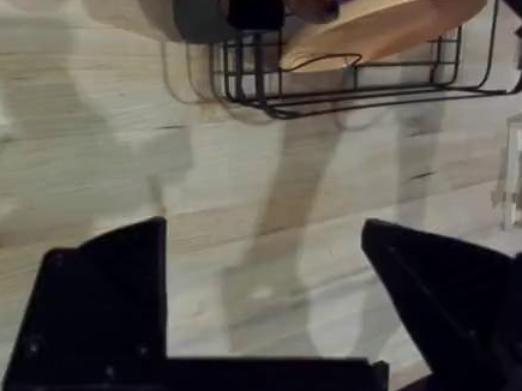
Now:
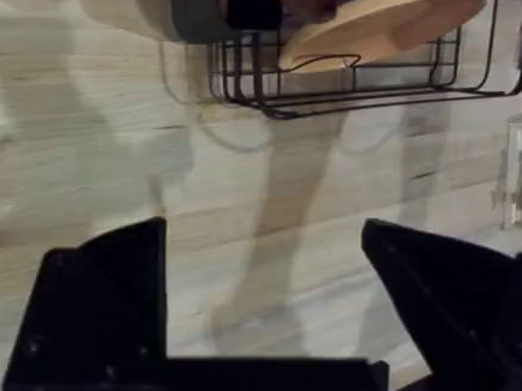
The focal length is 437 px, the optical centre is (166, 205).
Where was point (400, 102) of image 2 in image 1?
[400, 101]
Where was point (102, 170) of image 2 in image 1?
[103, 170]
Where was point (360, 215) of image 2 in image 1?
[360, 215]
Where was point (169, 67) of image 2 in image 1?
[171, 67]
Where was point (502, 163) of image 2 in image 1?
[502, 163]
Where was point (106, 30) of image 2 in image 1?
[106, 30]
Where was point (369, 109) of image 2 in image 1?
[369, 109]
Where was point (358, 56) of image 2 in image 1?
[359, 56]
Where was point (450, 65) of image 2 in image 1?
[451, 64]
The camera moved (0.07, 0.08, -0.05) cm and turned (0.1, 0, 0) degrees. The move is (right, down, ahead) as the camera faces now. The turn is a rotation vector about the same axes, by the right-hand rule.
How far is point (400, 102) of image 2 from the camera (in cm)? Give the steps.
Same point in image 1: (400, 101)
Lens distortion: small
Corrected for the turn = (400, 101) rotated by (-0.1, 0, 0) degrees = (400, 102)
Shift in x = 400 - 400 = 0 px, too small to triangulate
Depth ≈ 59.4 cm
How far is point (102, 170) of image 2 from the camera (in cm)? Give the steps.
Same point in image 1: (103, 170)
Lens distortion: small
Corrected for the turn = (103, 170) rotated by (-0.1, 0, 0) degrees = (103, 171)
Shift in x = 103 - 102 = 1 px, too small to triangulate
Depth ≈ 42.3 cm
